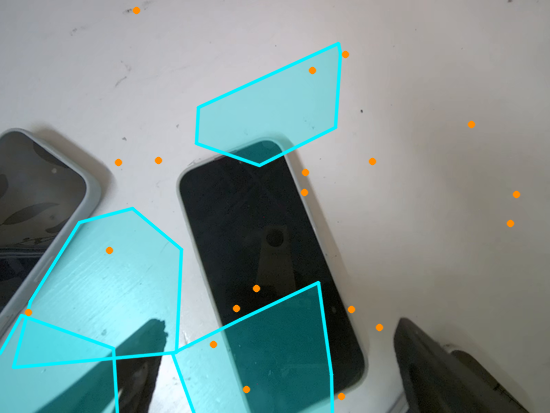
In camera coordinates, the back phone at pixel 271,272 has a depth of 5.6 inches.
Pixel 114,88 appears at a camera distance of 6.6 inches.
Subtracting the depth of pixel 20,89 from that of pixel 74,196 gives -0.9 inches.
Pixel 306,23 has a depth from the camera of 7.0 inches.
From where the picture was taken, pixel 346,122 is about 6.5 inches away.
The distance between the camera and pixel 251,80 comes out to 6.7 inches.
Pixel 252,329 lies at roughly 5.4 inches from the camera.
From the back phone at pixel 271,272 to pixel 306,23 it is 7.0 inches.
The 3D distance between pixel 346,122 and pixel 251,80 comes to 3.0 inches.
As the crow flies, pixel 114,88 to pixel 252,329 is 7.3 inches.
